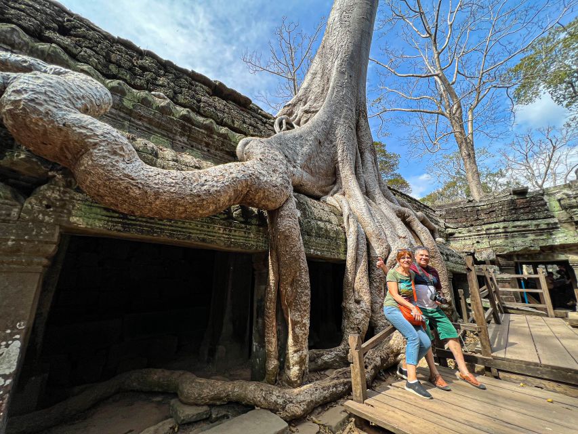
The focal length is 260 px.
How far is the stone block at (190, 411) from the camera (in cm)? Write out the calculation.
Edge pixels: (170, 405), (210, 414)
True size ~ 32.6 cm
Size in pixels = sqrt((210 - 170)**2 + (414 - 405)**2) = 41 px
Distance from the camera = focal length * true size / size in pixels = 260 * 32.6 / 41 = 206.7 cm
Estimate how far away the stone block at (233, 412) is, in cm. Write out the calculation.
Edge pixels: (210, 415), (253, 407)
True size ~ 34.9 cm
Size in pixels = sqrt((253 - 210)**2 + (415 - 407)**2) = 44 px
Distance from the camera = focal length * true size / size in pixels = 260 * 34.9 / 44 = 206.2 cm
